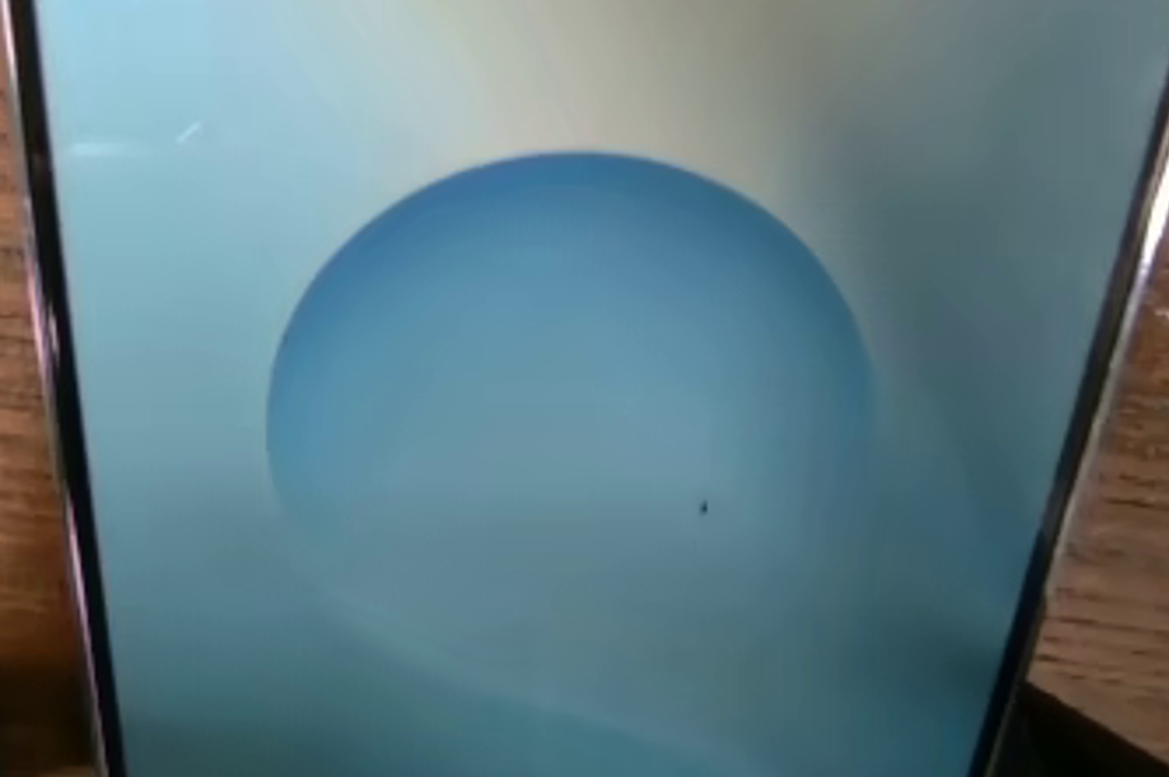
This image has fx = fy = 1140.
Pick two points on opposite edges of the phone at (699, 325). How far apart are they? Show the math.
Actual size ≈ 7.1 cm
Endpoints: (40, 325), (1125, 325)
Apparent size = 1125 - 40 = 1085 px
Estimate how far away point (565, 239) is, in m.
0.070
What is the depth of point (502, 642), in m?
0.081
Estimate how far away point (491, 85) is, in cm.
6.6
